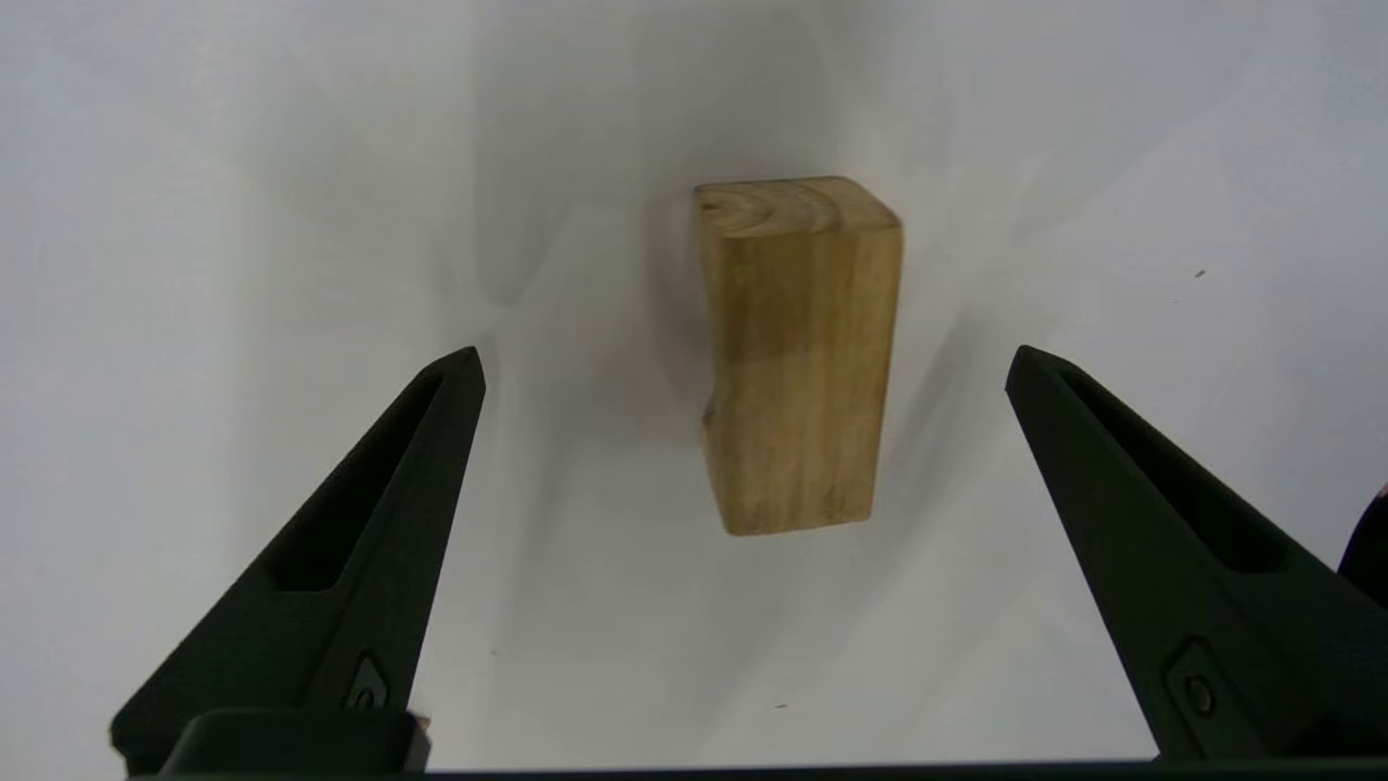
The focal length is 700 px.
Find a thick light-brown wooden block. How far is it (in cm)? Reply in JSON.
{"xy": [797, 234], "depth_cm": 10.4}
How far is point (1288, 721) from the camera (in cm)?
6.6
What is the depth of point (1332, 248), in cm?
15.6
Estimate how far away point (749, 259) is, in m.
0.105
